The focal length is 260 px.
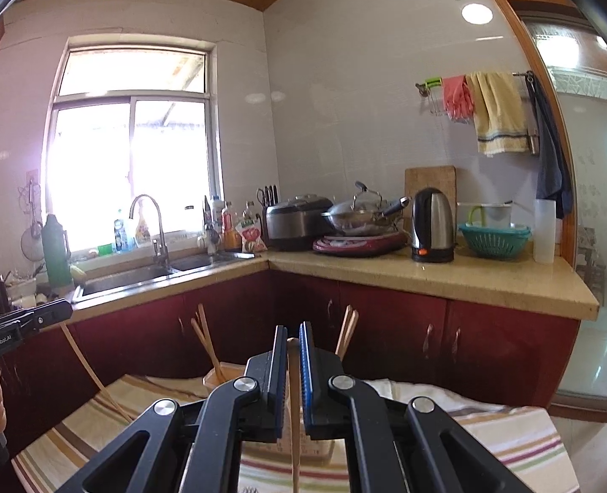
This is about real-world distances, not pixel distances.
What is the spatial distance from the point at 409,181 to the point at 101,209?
5.305ft

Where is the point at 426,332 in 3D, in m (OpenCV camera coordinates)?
(0.331, 0.223, 0.607)

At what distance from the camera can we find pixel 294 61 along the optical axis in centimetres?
154.1

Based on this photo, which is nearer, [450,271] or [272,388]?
[272,388]

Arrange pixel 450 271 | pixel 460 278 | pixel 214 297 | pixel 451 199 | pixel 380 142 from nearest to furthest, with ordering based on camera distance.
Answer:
pixel 460 278 → pixel 450 271 → pixel 214 297 → pixel 451 199 → pixel 380 142

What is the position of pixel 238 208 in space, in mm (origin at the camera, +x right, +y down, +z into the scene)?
(-365, -215, 1418)

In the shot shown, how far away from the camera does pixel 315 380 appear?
0.081 metres

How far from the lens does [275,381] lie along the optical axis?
8.1 centimetres

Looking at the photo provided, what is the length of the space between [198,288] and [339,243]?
544 mm

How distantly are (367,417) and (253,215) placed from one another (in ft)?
4.608

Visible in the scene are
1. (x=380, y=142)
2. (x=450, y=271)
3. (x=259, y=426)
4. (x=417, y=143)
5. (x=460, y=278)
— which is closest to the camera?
(x=259, y=426)

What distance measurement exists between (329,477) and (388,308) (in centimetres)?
49.8

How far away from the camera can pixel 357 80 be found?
1.238 metres

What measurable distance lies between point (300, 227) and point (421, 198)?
1.874 feet

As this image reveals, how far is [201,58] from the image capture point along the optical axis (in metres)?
1.483

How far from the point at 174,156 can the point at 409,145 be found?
135.8cm

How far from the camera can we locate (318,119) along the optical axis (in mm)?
1504

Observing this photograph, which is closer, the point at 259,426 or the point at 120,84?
the point at 259,426

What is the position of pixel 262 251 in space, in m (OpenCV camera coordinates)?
(-0.203, 0.026, 1.272)

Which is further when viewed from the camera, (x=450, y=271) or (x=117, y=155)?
(x=117, y=155)

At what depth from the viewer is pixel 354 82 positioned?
1.254 meters

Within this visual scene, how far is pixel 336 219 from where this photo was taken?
103.0 cm

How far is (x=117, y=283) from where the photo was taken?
0.994 metres
